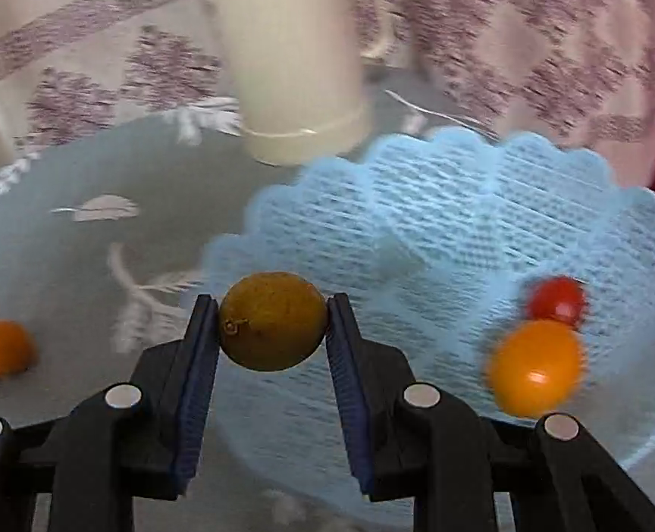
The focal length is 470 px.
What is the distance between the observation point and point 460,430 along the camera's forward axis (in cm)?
7.4

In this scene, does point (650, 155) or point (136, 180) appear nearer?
point (136, 180)

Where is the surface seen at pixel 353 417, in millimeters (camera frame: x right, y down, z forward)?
(5, 29, 86)

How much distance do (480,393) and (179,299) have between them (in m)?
0.182

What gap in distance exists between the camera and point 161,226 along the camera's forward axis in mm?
341

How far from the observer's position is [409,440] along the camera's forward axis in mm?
77

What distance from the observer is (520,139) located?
0.240 metres

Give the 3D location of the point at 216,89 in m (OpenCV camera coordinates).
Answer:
(-0.145, -0.231, 0.570)

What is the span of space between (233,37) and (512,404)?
0.321 m

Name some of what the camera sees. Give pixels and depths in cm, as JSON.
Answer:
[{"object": "blue lattice basket", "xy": [618, 219], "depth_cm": 19.7}, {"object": "greenish-yellow fruit", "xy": [271, 320], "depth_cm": 11.4}, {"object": "small red fruit", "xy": [558, 299], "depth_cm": 19.2}]

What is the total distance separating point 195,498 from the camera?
6.98 inches

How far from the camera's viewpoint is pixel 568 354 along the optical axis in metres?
0.164

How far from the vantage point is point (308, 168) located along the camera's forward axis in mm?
257

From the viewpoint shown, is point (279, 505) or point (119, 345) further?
point (119, 345)

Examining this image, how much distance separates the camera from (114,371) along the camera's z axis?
239mm

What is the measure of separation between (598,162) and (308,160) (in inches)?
9.36

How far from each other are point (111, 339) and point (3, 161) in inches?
21.55

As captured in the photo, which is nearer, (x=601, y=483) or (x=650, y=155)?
(x=601, y=483)
